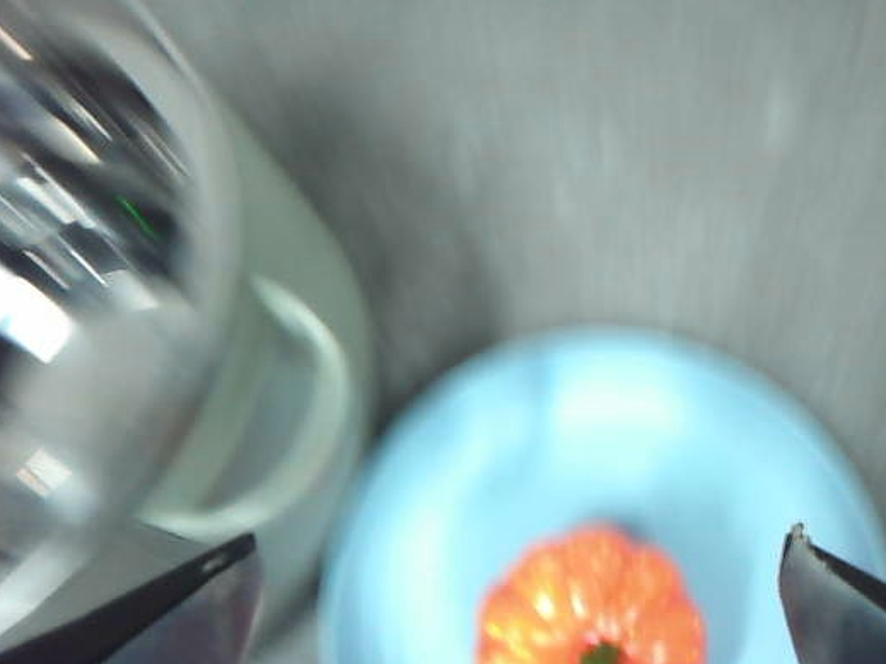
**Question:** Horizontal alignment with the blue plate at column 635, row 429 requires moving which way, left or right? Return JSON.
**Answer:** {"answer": "right"}

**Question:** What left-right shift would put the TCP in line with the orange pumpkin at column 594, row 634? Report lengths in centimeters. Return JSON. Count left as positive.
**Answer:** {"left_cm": -2.2}

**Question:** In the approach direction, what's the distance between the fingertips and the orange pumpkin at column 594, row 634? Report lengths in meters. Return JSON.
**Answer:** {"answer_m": 0.078}

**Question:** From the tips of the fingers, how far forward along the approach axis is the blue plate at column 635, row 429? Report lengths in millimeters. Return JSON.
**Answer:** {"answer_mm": 169}

